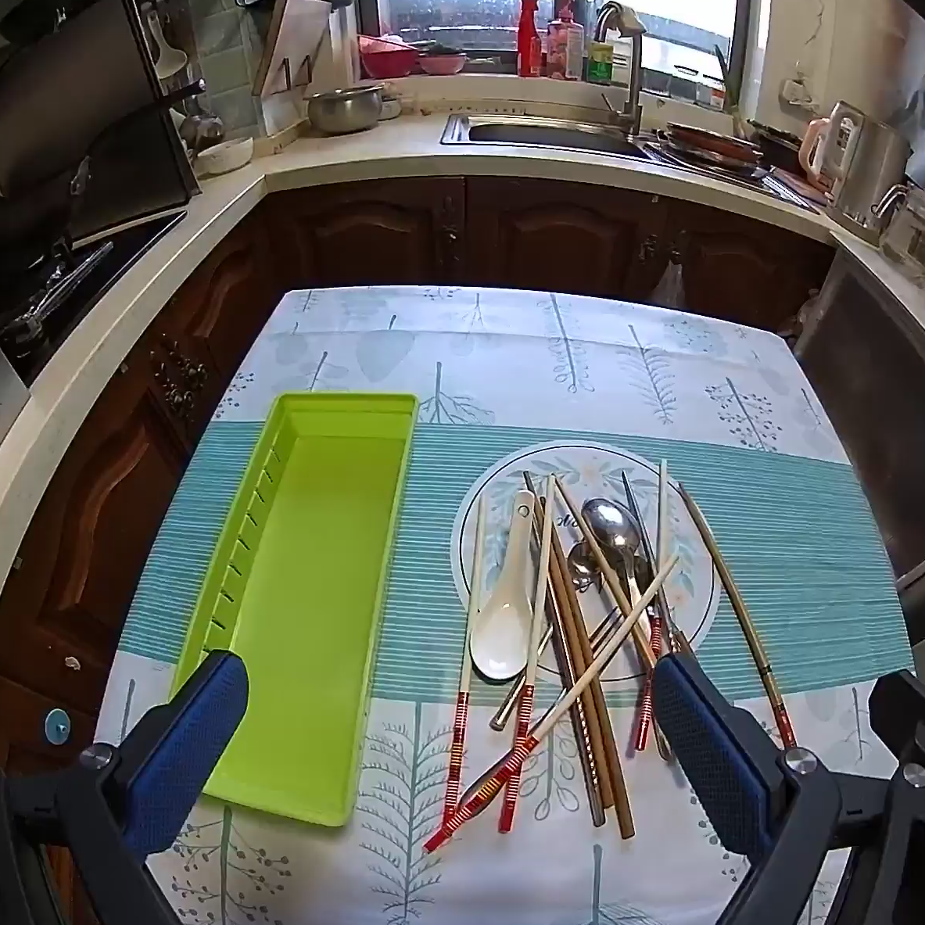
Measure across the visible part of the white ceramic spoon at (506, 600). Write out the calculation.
Physical size ≈ 12.4 cm
Edge pixels: (492, 681), (527, 491)
Size in pixels = √((527 − 492)² + (681 − 491)²) = 193 px
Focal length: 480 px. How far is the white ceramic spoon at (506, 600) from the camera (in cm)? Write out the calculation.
Distance from the camera = focal length × physical size / size in pixels = 480 × 12.4 / 193 = 30.8 cm
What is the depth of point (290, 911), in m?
0.20
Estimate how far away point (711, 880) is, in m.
0.20
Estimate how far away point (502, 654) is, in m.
0.29
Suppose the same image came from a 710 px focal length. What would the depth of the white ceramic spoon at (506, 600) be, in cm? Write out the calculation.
Distance from the camera = focal length × physical size / size in pixels = 710 × 12.4 / 193 = 45.6 cm
